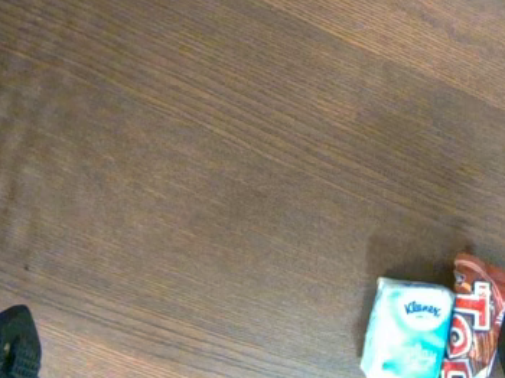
> Is the red-orange packet on the gripper's right or left side?
Right, I think.
> Distance from the jaw tips to the red-orange packet along the approach axis? Measure in meters. Roughly is fine.
0.19 meters.
